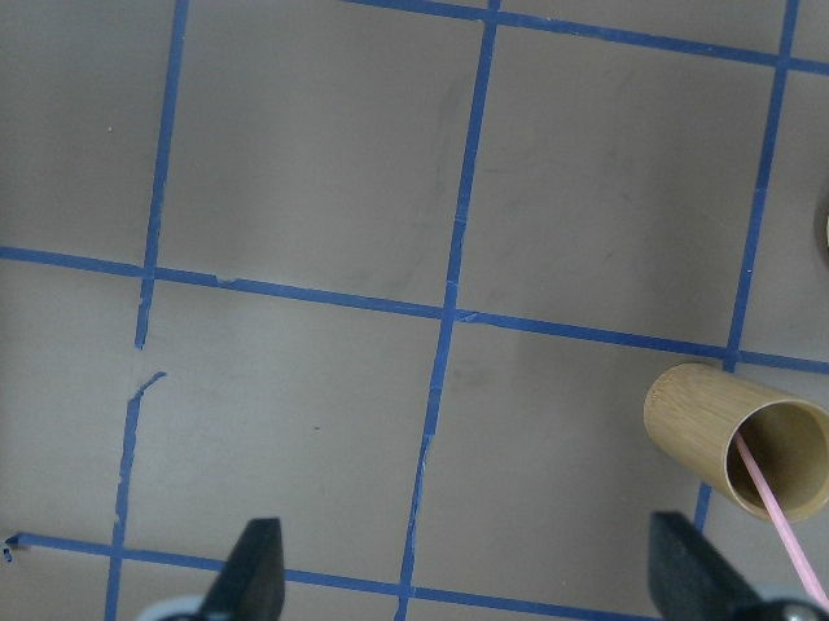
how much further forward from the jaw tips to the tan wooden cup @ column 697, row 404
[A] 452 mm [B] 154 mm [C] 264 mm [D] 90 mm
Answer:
C
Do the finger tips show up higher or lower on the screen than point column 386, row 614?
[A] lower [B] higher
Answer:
B
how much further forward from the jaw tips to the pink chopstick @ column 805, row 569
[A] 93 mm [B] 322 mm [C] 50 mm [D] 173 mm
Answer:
D
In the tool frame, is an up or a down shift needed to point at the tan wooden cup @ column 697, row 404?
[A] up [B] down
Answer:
B
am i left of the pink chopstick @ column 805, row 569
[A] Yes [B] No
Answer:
A
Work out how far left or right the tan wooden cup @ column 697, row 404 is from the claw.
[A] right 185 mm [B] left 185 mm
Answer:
A
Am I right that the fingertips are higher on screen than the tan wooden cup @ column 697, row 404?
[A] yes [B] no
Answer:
B
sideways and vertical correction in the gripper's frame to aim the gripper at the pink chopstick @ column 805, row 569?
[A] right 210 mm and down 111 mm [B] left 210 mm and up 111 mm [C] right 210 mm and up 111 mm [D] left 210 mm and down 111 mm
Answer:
A
